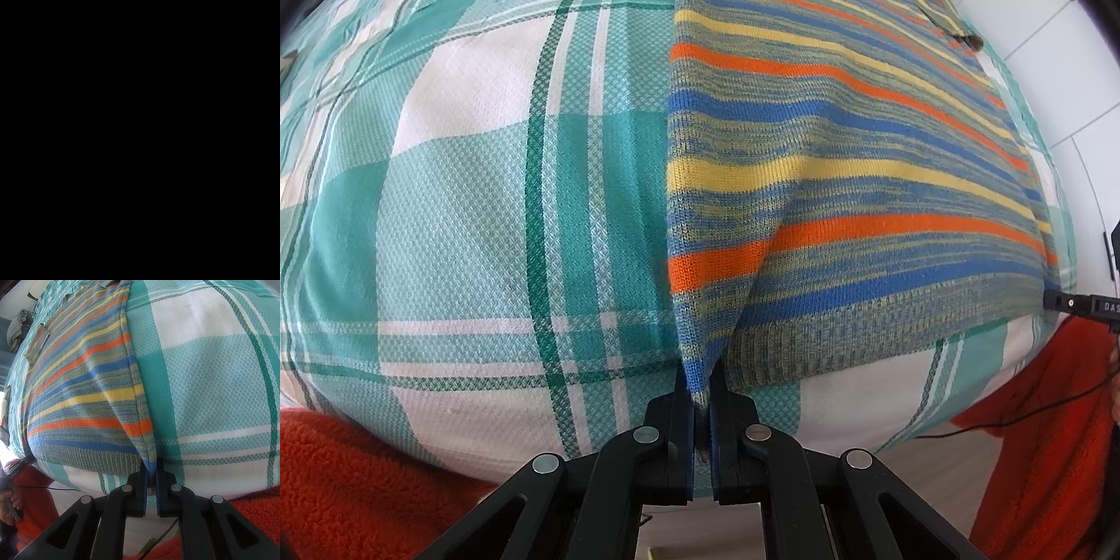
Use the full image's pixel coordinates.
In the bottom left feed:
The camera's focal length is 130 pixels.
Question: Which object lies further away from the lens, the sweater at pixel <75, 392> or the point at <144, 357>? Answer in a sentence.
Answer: From the camera's viewpoint, the farther of the sweater at pixel <75, 392> and the point at <144, 357> is the sweater at pixel <75, 392>.

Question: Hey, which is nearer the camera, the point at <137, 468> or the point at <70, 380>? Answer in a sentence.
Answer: Of the two, the point at <137, 468> and the point at <70, 380>, the one nearest the camera is the point at <137, 468>.

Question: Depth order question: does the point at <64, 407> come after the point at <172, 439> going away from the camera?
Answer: Yes

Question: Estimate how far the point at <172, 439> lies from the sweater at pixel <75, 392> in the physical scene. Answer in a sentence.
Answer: The real-world distance between the sweater at pixel <75, 392> and the point at <172, 439> is approximately 12.1 cm.

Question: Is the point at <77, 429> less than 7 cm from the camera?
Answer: No

